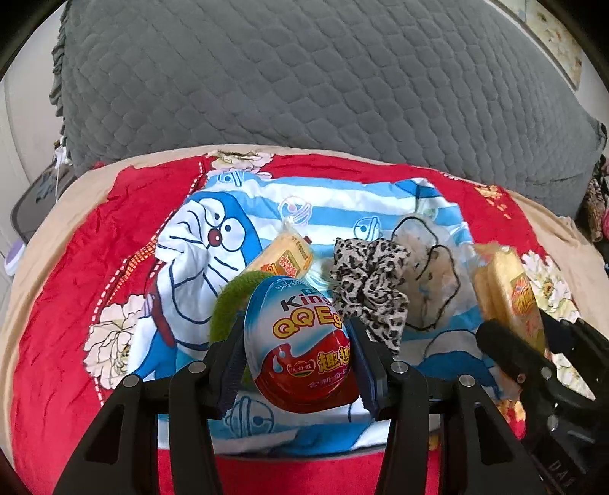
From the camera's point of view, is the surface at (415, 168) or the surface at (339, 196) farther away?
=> The surface at (415, 168) is deeper.
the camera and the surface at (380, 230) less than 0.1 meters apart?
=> No.
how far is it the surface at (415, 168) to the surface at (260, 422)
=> Straight line: 0.447 meters.
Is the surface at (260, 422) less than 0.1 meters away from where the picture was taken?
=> No.
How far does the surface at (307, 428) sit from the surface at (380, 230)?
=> It comes to 0.215 meters.
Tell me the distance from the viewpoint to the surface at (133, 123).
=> The surface at (133, 123) sits about 0.343 meters away.
